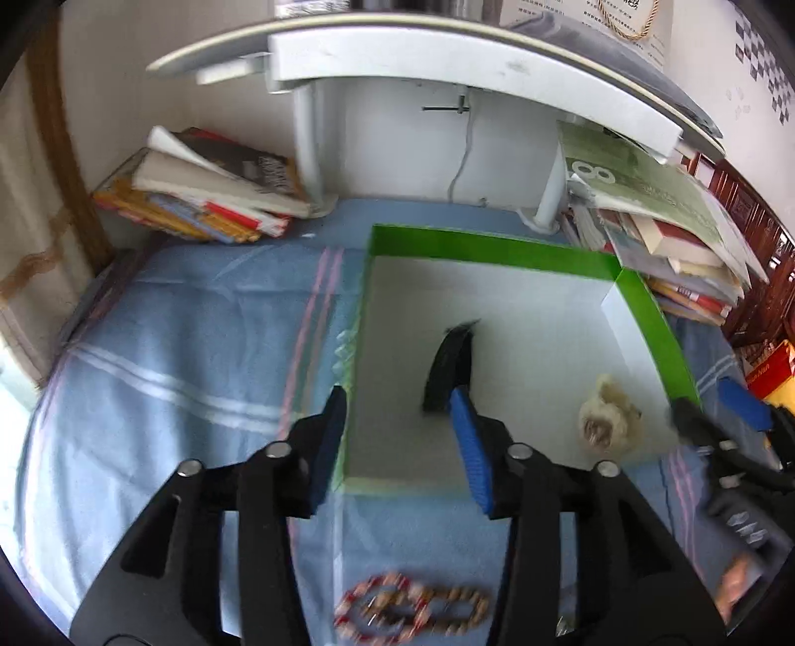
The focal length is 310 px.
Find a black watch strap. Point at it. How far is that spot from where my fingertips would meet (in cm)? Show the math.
Where the fingertips would meet: pixel (396, 395), depth ≈ 13.1 cm
Black watch strap: pixel (447, 368), depth ≈ 21.7 cm
Forward = object depth - fingertip depth = 21.7 - 13.1 = 8.6 cm
Right of the fingertips ≈ 3.7 cm
Down from the fingertips ≈ 0.3 cm
Distance = √(forward² + right² + down²) = √(8.6² + 3.7² + 0.3²) = 9.4 cm
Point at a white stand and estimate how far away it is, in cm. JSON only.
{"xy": [447, 55], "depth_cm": 10.2}
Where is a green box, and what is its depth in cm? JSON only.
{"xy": [487, 249], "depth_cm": 25.9}
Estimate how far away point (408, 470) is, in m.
0.188
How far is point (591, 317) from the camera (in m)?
0.292
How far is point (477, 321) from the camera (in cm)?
27.6
